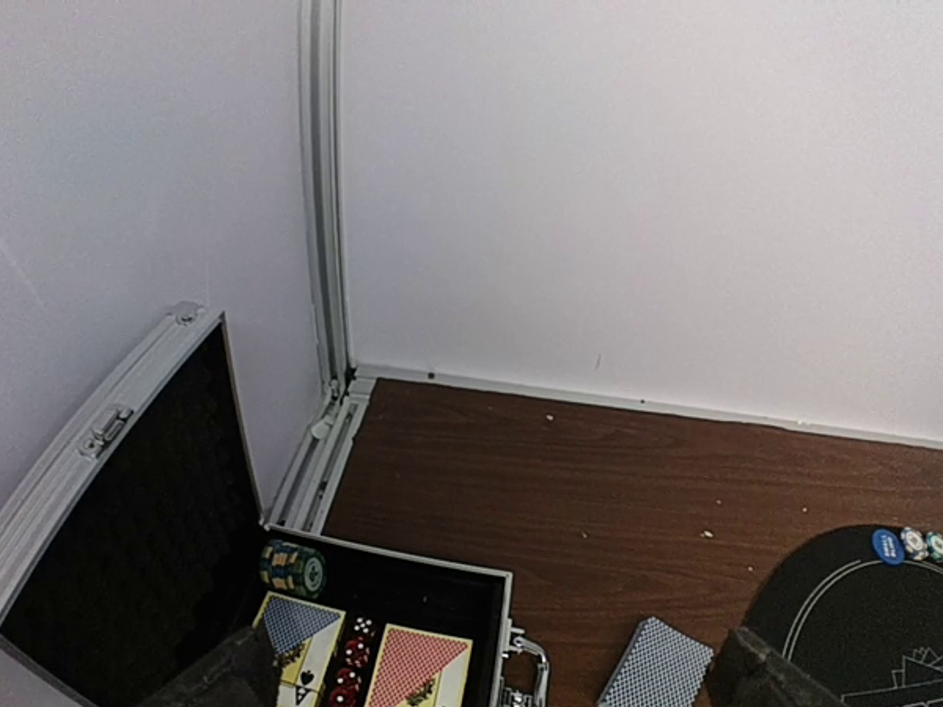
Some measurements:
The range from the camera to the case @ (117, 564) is 21.1 centimetres.
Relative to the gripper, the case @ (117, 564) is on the left.
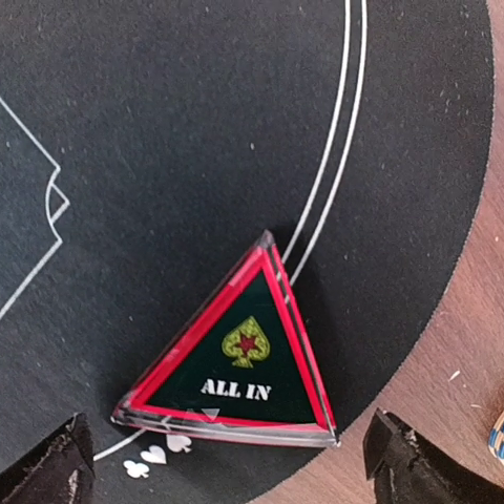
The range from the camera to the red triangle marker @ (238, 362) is 9.2 centimetres.
